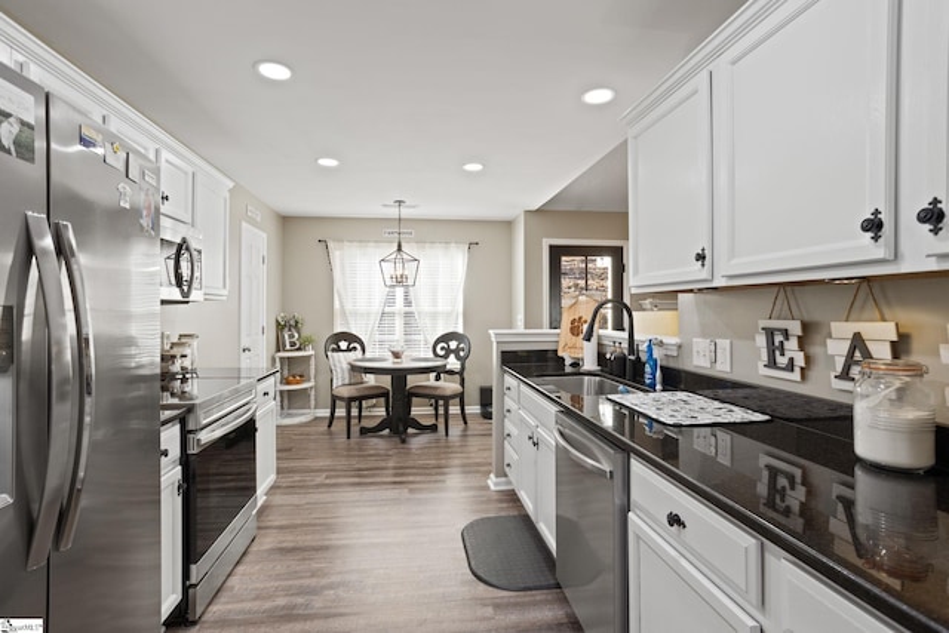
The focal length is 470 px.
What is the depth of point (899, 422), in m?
1.03
